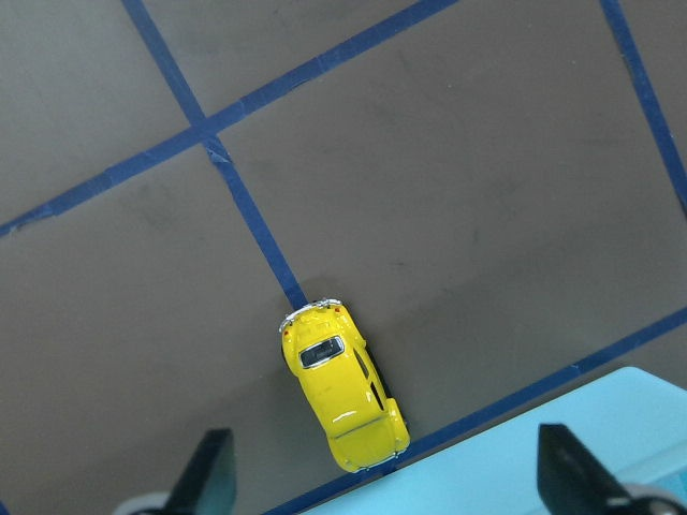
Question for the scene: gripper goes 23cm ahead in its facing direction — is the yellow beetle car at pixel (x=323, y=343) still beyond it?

nope

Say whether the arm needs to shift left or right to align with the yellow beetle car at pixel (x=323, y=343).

I'd say left.

